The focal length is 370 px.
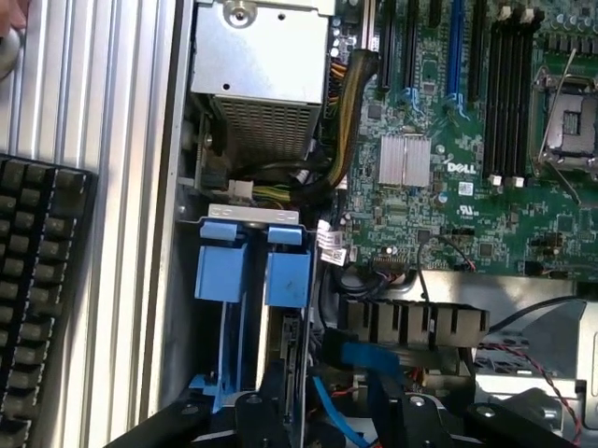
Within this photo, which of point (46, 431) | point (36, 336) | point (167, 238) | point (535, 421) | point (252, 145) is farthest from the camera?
point (46, 431)

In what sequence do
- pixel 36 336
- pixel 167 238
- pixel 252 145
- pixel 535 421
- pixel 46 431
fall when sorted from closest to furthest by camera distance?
1. pixel 167 238
2. pixel 535 421
3. pixel 252 145
4. pixel 36 336
5. pixel 46 431

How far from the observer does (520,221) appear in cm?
32.6

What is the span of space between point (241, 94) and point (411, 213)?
0.201 meters

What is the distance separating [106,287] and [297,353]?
0.739 feet

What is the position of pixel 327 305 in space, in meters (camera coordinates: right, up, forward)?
(0.025, -0.066, 0.315)

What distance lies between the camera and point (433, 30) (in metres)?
0.325

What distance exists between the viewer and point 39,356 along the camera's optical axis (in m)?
0.292

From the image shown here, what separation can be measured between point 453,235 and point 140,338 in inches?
11.61

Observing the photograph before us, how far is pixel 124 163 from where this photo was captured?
1.088 feet

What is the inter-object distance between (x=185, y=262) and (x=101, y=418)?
0.244 m

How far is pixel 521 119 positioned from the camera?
323 millimetres

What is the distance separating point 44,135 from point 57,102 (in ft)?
0.107

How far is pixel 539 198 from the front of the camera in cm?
32.8

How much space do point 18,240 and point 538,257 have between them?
438 mm

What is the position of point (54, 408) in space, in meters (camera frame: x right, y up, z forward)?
(-0.215, -0.159, 0.321)

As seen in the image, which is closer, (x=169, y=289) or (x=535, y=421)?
(x=169, y=289)

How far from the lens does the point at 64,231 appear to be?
294 millimetres

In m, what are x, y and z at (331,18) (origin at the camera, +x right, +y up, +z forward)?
(0.016, 0.101, 0.175)

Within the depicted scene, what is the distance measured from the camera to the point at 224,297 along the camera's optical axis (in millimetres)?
177

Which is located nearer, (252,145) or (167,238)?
(167,238)

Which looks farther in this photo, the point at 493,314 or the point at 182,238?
the point at 493,314

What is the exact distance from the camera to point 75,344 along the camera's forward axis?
325 mm
